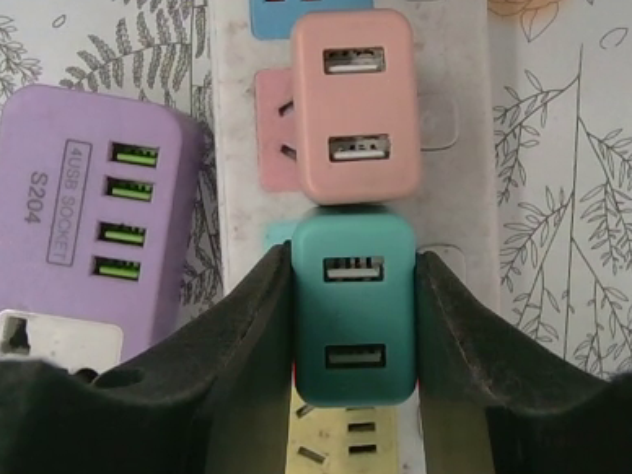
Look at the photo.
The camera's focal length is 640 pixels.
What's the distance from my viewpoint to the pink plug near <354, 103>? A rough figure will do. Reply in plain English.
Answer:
The distance from the camera to the pink plug near <354, 103> is 13 cm.
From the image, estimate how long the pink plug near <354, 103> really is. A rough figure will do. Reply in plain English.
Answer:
End to end, the pink plug near <354, 103> spans about 4 cm.
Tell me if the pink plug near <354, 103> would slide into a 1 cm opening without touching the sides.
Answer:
No
